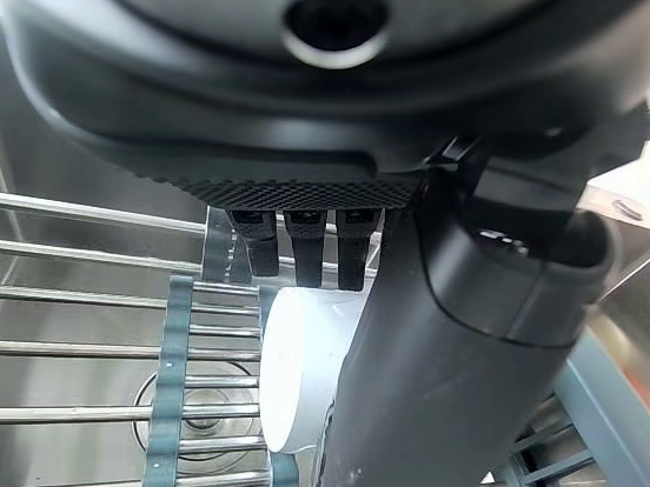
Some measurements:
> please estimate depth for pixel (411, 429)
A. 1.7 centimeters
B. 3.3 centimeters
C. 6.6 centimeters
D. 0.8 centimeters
C
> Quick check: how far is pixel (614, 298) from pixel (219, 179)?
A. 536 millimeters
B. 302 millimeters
A
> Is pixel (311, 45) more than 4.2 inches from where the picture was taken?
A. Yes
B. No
B
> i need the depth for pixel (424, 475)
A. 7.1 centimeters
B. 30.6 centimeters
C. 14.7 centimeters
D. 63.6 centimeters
A
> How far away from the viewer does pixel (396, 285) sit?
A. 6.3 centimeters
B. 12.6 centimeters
A
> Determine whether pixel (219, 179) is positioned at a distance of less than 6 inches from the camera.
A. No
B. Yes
B
